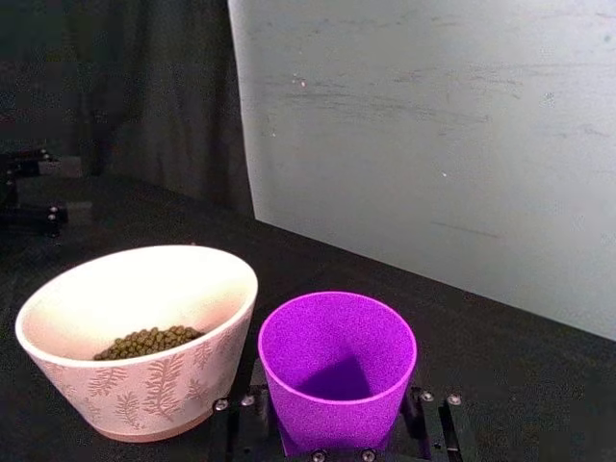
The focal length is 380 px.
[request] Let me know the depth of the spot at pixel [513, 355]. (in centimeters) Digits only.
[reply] 30.3
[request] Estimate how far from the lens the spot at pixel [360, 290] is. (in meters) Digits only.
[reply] 0.387
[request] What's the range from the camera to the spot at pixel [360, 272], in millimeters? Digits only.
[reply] 417
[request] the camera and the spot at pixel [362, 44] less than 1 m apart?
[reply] yes
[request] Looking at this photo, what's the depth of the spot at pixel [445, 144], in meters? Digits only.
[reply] 0.653
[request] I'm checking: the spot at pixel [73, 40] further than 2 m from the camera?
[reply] no
